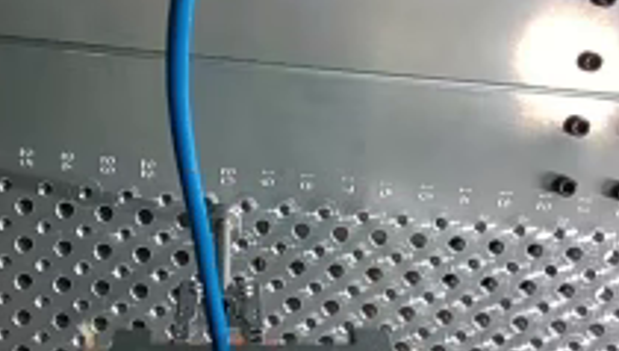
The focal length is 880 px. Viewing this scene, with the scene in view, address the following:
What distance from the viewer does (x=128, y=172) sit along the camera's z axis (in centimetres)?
43.6

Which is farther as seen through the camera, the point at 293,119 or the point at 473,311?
the point at 473,311

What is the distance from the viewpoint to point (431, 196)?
17.82 inches

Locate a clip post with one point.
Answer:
[222,278]

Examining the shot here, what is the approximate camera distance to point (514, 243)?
461mm

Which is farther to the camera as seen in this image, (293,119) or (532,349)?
(532,349)

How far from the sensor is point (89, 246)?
1.449 feet

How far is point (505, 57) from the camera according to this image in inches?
17.38

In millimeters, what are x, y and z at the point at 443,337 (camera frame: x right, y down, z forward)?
(71, 86, 469)

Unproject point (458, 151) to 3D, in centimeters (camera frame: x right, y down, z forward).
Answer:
(7.3, -1.1, 44.9)

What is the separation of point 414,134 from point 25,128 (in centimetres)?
19.0

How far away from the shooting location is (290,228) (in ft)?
1.475

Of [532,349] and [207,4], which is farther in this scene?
[532,349]

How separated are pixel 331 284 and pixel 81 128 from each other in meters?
0.149

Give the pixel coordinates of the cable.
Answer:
[184,107]

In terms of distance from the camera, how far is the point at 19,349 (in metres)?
0.452

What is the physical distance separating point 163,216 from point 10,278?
0.086 metres

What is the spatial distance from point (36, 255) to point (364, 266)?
0.167 meters

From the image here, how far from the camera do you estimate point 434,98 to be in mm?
442
